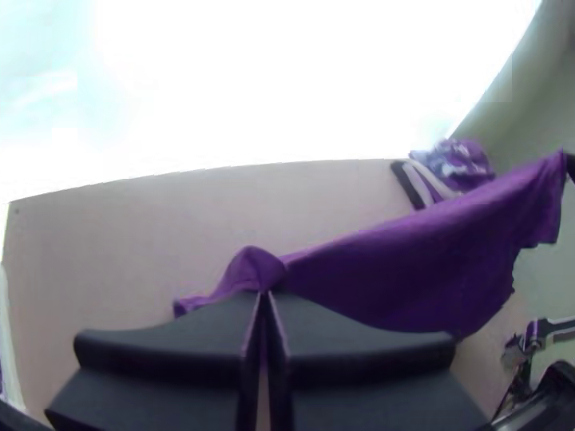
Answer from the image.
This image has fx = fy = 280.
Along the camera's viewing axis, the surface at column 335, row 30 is 49.1cm out.
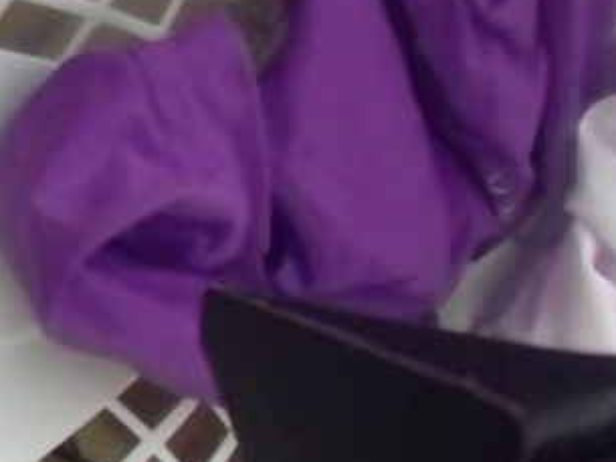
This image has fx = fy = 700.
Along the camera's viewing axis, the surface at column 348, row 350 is 8.3cm out.
